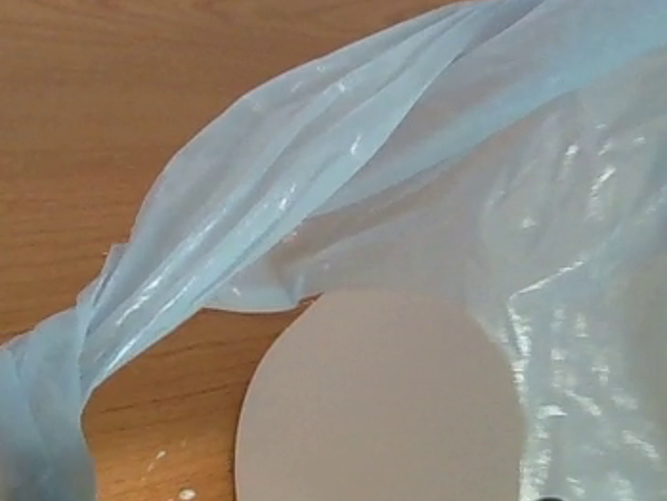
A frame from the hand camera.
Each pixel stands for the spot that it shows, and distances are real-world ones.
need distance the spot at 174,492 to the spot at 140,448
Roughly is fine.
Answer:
2 cm
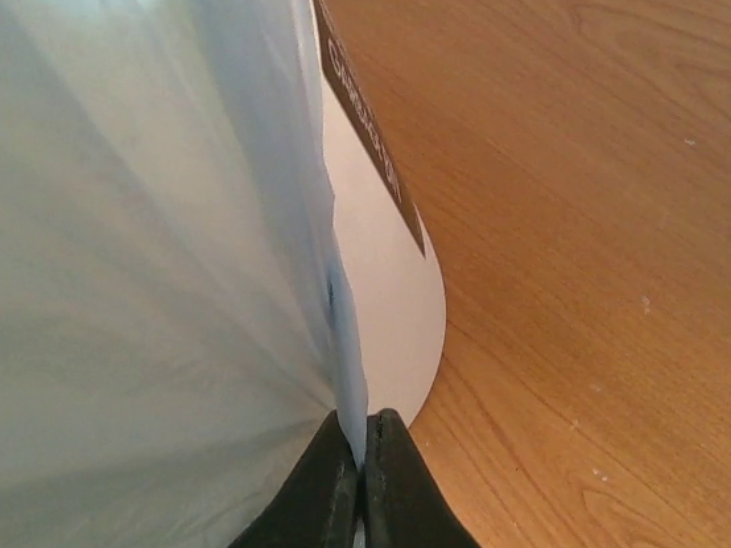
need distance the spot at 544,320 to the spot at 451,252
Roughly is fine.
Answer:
6 cm
